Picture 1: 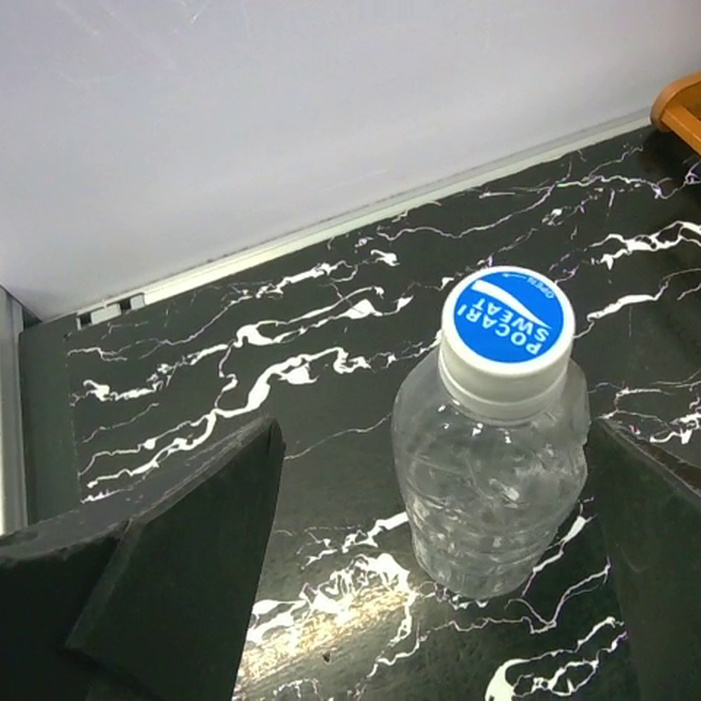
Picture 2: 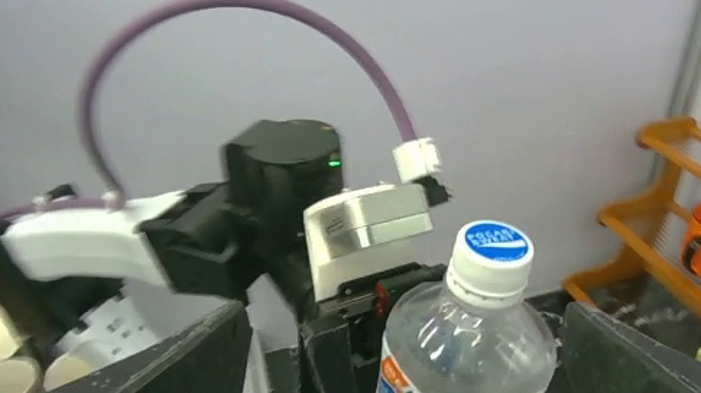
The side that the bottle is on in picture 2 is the right.
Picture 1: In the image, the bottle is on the right.
